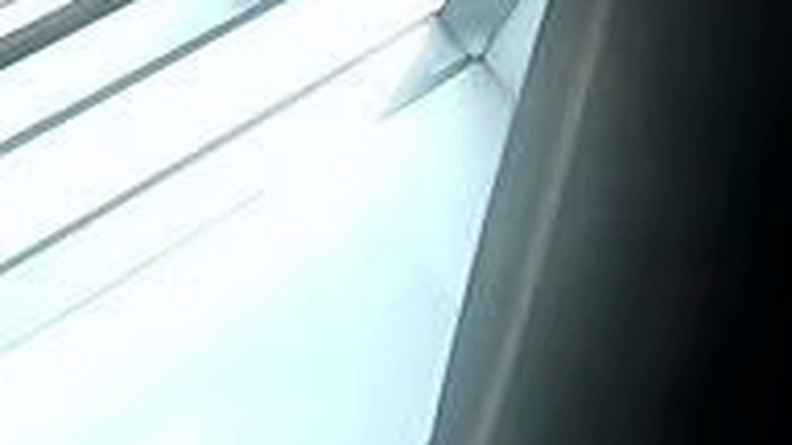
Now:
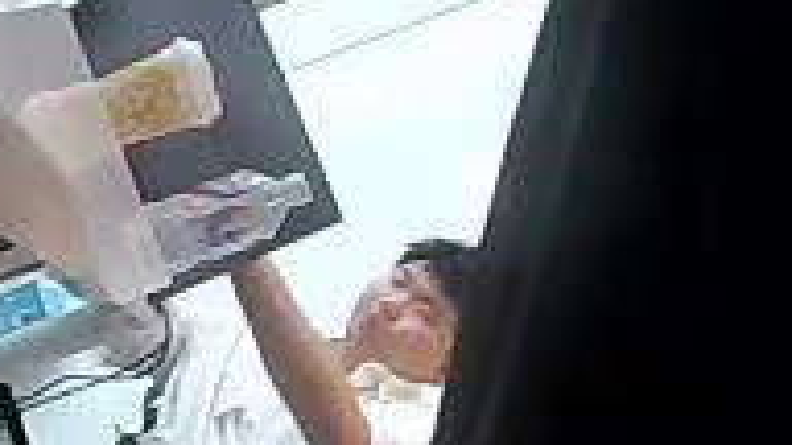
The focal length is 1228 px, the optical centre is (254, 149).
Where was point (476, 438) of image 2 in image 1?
on the gripper
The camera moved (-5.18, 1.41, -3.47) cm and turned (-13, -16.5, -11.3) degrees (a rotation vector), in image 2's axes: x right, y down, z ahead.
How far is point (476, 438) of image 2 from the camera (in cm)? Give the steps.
Match in image 1: it moves with the camera, so can't triangulate
Depth by eye ≈ 6.9 cm
